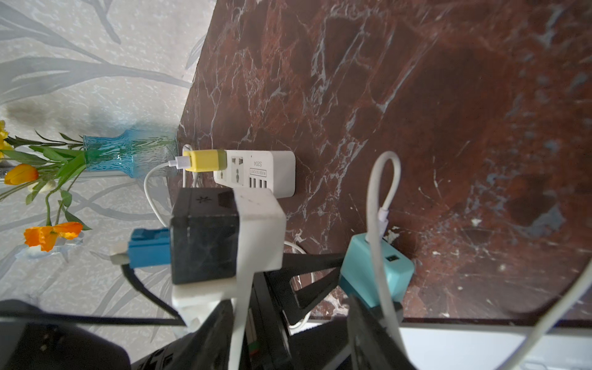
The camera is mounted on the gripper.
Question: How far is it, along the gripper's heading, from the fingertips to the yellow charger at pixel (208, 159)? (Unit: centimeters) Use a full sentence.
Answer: The approach depth from the fingertips to the yellow charger at pixel (208, 159) is about 19.5 centimeters.

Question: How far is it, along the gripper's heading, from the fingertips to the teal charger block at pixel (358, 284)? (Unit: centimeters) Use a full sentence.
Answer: The approach depth from the fingertips to the teal charger block at pixel (358, 284) is about 4.2 centimeters.

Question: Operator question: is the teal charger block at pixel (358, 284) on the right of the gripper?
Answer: yep

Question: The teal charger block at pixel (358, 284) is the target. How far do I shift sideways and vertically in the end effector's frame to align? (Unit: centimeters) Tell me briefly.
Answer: Go 4.9 centimeters to the right and 3.8 centimeters down.

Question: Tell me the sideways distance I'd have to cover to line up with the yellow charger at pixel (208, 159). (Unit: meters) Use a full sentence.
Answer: Lining my fingers up with the yellow charger at pixel (208, 159) takes a sideways move of 0.108 meters to the left.

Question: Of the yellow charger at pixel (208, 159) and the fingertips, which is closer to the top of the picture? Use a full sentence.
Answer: The yellow charger at pixel (208, 159) is nearer the top of the picture than the fingertips.

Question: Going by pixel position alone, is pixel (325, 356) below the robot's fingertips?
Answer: Yep.

